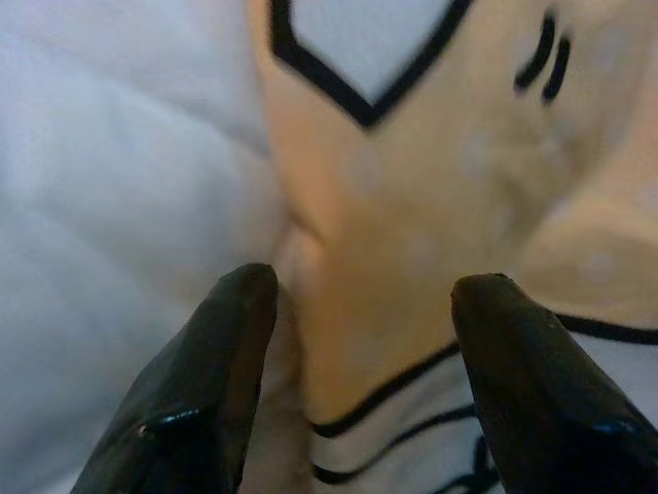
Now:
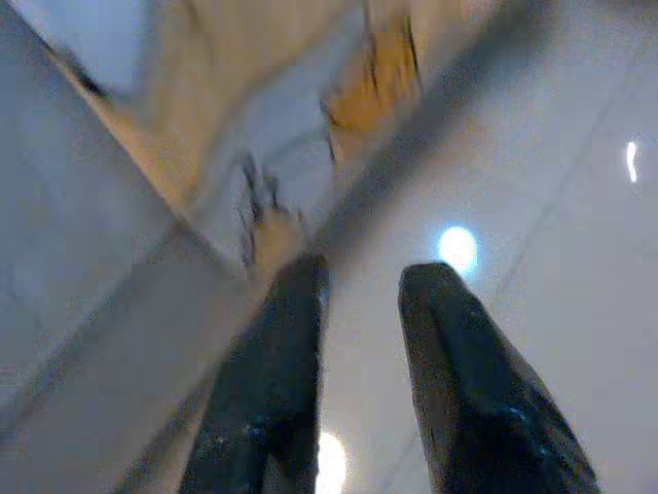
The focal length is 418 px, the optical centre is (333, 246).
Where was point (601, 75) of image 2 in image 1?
out of view
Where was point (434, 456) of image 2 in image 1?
on the gripper
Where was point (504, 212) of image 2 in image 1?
out of view
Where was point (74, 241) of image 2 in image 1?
out of view
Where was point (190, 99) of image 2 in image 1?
out of view
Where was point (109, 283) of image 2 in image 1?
out of view
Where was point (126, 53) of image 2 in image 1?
out of view
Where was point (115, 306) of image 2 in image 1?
out of view
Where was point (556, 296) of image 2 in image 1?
out of view
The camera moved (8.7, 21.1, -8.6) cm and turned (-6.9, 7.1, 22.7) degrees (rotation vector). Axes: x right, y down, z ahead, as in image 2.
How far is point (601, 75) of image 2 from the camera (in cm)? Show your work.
Match in image 1: out of view, so can't triangulate
Depth by eye ≈ 82.6 cm
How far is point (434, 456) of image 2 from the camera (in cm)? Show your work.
Match in image 1: it moves with the camera, so can't triangulate
Depth by eye ≈ 7.1 cm
